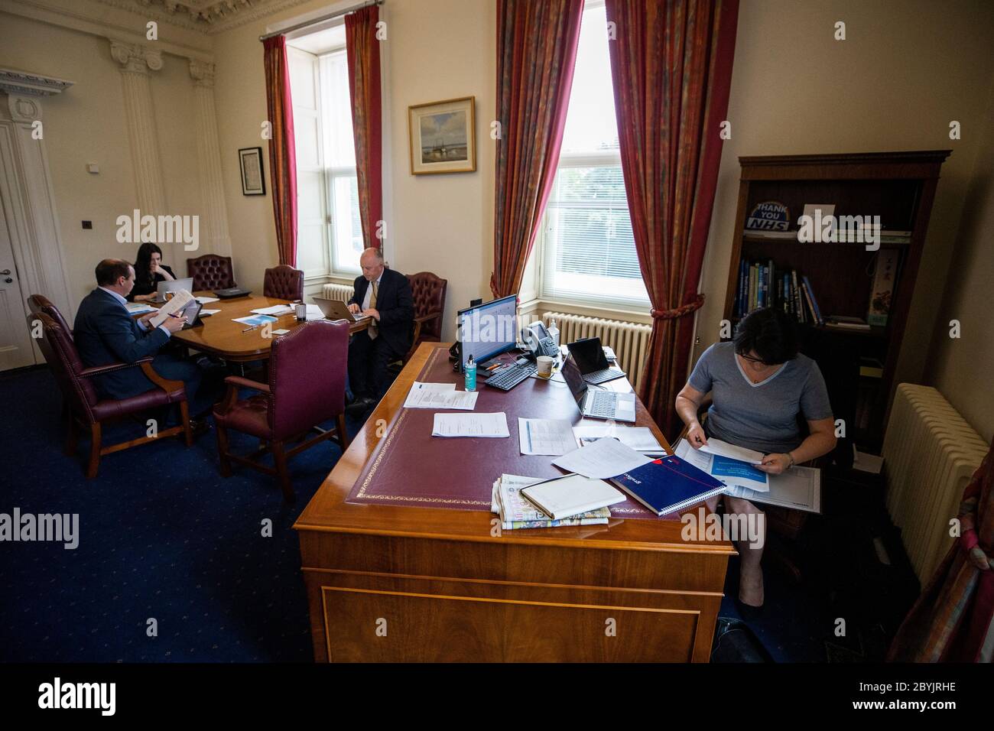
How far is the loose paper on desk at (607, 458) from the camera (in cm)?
163.1
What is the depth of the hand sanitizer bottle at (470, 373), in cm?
234.0
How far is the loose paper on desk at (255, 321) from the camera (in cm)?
368.6
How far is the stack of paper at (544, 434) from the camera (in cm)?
183.7
